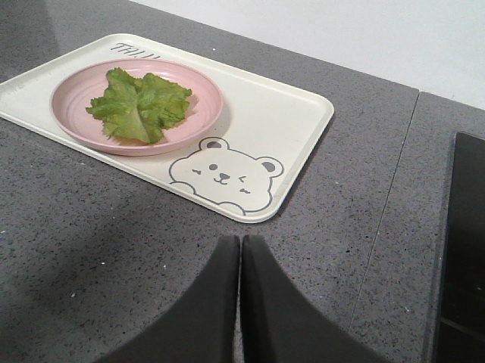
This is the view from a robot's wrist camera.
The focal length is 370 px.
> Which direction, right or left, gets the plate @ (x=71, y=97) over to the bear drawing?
right
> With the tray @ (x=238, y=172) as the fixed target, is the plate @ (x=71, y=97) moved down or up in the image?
down
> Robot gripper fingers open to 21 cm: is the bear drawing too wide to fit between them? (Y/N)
N
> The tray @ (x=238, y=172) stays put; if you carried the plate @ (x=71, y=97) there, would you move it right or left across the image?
right
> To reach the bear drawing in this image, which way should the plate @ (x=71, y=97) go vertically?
down
